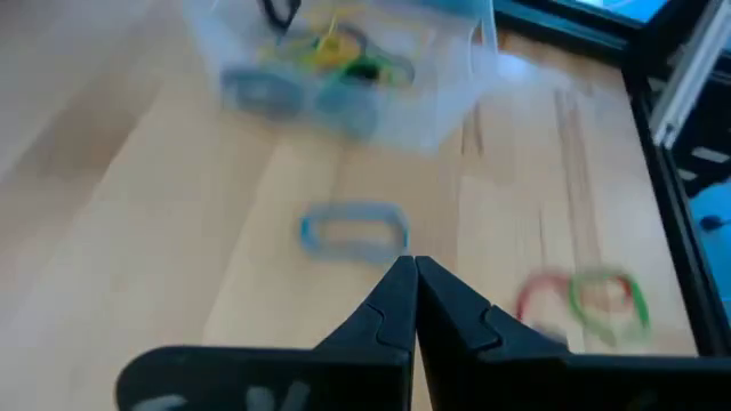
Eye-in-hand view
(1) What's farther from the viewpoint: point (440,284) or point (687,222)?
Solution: Point (687,222).
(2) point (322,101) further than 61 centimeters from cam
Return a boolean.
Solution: False
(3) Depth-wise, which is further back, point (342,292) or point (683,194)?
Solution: Point (683,194).
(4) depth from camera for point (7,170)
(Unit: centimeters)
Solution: 22.0 centimeters.
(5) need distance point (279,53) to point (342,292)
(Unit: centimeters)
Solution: 21.1 centimeters.
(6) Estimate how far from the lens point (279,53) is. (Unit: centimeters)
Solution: 31.1 centimeters.
